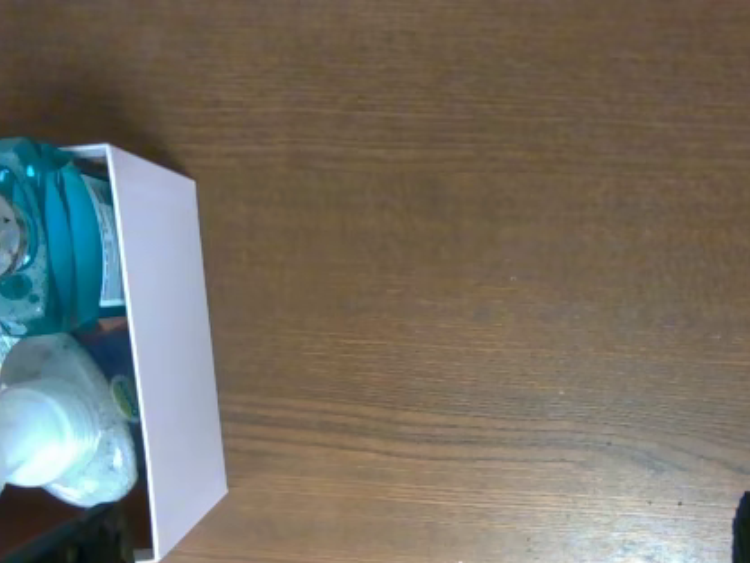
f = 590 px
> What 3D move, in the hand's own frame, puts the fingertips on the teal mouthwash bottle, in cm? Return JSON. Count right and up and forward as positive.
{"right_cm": -13.6, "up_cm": 1.8, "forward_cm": 11.8}
